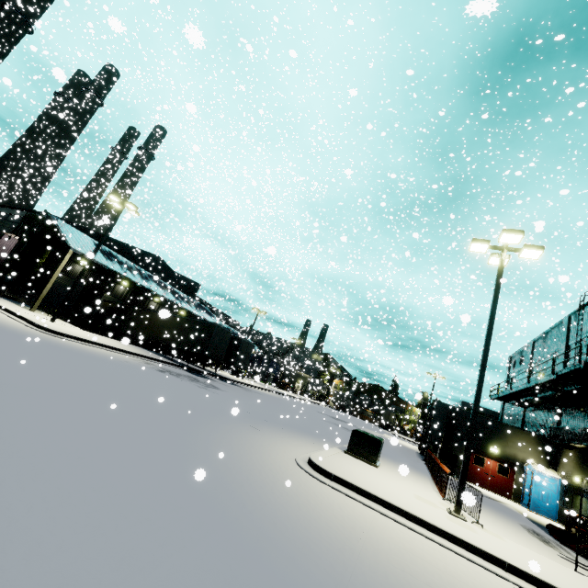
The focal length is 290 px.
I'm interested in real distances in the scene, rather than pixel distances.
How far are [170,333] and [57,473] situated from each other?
2422cm

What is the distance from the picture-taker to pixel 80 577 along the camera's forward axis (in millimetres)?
2621

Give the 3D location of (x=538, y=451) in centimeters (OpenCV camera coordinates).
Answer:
(1813, 1167, 2177)

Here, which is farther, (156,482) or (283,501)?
(283,501)

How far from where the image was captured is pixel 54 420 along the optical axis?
5.63 metres

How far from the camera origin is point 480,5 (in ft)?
5.66

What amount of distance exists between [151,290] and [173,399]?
2108cm

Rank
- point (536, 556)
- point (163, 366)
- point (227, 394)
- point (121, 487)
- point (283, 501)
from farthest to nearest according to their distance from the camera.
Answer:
point (163, 366)
point (227, 394)
point (536, 556)
point (283, 501)
point (121, 487)

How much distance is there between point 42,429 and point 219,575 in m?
4.01

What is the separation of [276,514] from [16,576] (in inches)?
151

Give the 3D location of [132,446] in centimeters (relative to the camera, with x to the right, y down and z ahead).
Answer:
(-318, 301, 579)

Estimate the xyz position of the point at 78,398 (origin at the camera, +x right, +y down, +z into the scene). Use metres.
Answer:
(-5.46, 2.64, 7.45)

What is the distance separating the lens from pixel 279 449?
10188 millimetres

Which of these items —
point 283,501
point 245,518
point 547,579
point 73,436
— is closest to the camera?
point 245,518

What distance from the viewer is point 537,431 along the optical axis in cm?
2536

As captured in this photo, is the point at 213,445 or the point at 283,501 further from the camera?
the point at 213,445

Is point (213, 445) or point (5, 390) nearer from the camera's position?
point (5, 390)

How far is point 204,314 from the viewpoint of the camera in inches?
1574

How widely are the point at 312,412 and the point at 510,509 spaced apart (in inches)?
764

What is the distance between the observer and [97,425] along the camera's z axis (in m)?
6.17

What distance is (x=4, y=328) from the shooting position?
1274 cm

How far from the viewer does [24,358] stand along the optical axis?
30.0ft

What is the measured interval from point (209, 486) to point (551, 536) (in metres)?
17.1
